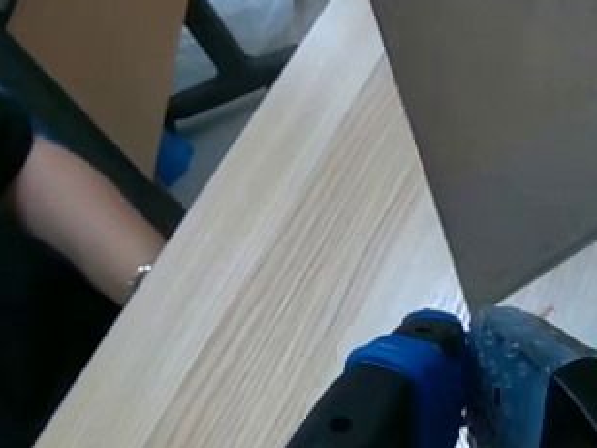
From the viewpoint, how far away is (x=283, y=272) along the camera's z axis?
0.389 meters

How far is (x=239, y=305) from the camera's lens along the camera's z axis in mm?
391

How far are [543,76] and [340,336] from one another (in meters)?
0.257

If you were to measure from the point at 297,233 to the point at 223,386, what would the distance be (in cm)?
9.0

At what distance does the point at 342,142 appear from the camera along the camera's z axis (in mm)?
433

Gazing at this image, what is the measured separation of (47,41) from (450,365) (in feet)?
3.663

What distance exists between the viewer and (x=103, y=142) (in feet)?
3.966

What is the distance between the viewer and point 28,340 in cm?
57.0

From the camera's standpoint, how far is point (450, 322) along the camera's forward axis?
120mm

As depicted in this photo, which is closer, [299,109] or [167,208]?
[299,109]

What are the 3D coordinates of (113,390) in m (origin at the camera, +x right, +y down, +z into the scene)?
(-0.094, 0.086, 0.399)

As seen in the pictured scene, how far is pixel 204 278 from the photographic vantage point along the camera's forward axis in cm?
41.9

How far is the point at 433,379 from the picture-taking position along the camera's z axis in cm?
10.7

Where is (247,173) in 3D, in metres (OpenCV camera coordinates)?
(-0.029, -0.028, 0.459)

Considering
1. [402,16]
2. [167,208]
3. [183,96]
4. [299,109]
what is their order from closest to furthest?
[402,16] < [299,109] < [167,208] < [183,96]

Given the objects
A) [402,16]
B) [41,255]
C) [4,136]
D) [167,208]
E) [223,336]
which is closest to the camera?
[402,16]

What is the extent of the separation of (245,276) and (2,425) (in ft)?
0.786

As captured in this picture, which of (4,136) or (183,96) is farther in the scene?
(183,96)

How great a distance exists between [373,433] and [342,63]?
414mm

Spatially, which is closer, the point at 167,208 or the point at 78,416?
the point at 78,416

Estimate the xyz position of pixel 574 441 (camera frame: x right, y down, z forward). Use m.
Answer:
(0.034, 0.027, 0.089)

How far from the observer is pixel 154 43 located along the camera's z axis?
4.633 ft

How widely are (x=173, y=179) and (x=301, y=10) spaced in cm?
58.5
